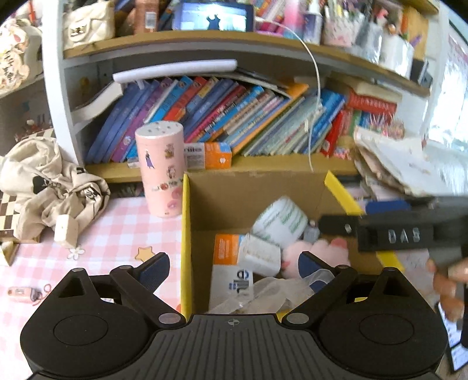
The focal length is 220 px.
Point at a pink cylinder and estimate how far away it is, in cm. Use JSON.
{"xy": [160, 140], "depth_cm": 31.1}
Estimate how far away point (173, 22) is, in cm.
29.9
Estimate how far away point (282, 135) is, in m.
0.51
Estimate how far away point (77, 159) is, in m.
0.37
